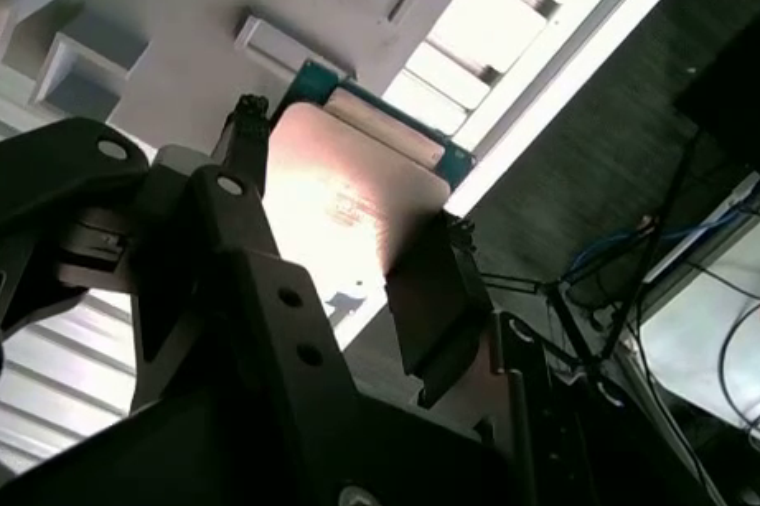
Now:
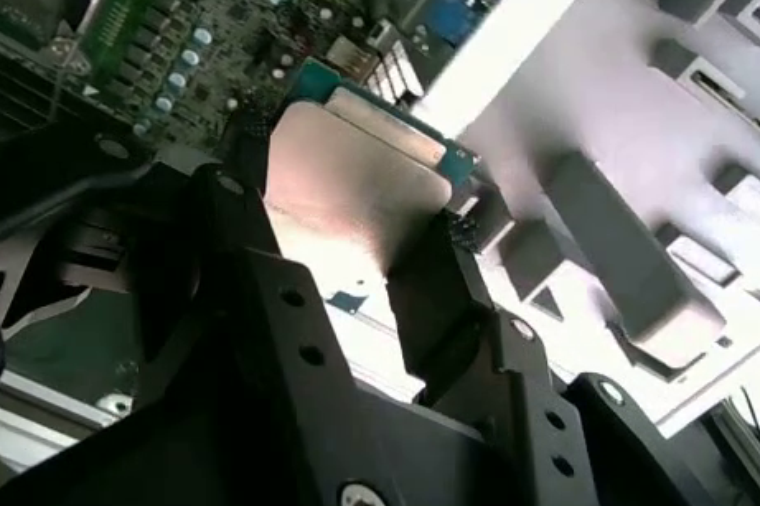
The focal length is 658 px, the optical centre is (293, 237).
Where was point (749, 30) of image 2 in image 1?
out of view
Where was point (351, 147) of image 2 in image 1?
moved
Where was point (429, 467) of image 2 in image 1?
on the gripper
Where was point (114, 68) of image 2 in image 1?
out of view
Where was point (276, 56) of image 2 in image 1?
out of view
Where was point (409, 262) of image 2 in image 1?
on the gripper
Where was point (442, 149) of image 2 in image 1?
moved
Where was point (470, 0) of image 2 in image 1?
out of view
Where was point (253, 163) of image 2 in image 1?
on the gripper
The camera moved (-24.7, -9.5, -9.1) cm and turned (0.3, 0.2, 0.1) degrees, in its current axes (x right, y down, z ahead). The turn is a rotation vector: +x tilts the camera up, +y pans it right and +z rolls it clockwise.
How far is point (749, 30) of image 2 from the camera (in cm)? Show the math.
Match in image 1: out of view, so can't triangulate
Depth ≈ 30.9 cm
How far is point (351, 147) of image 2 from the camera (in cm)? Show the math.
Match in image 1: it moved, so can't triangulate
Depth ≈ 13.8 cm
